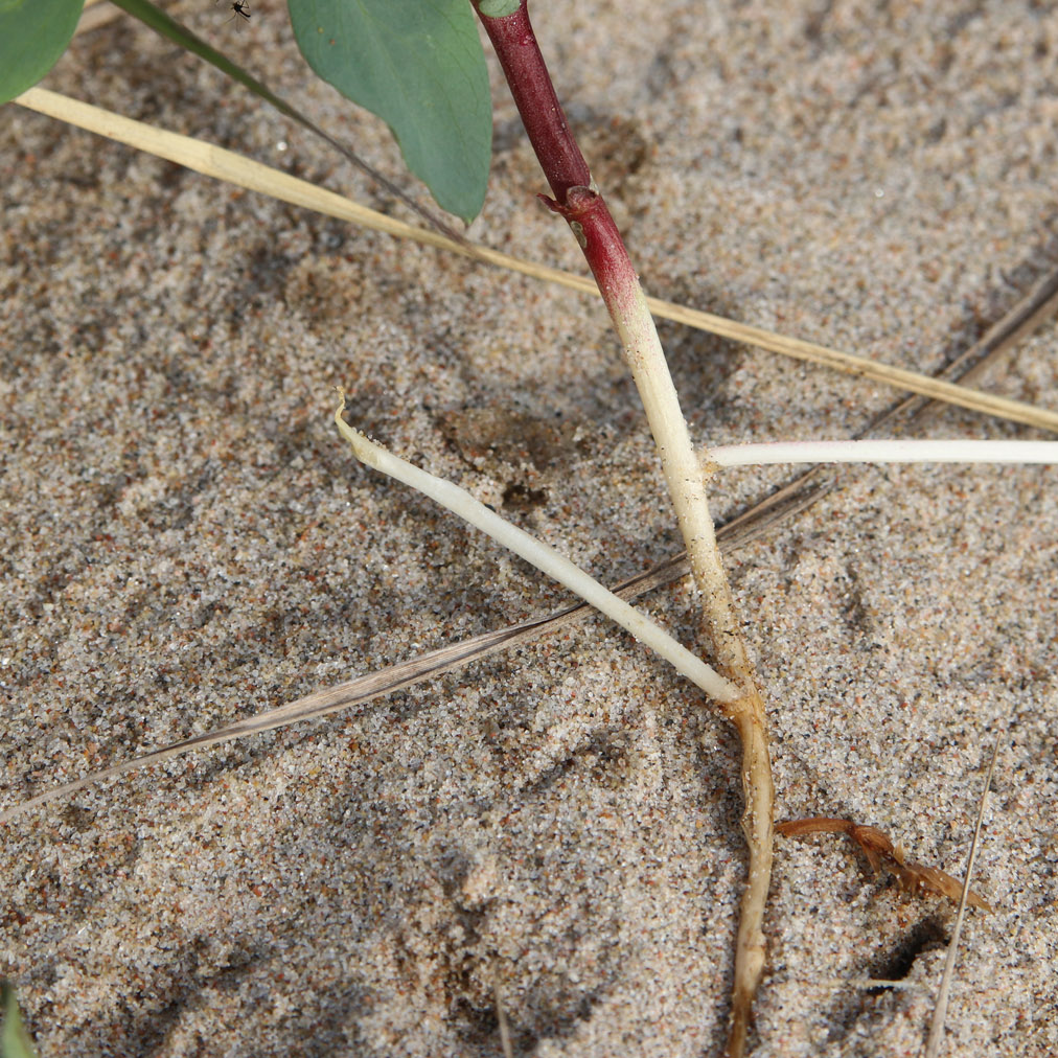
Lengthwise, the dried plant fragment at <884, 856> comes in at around 24 millimeters.
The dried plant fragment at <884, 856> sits 159 millimeters from the camera.
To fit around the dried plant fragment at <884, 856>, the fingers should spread 4 millimeters.
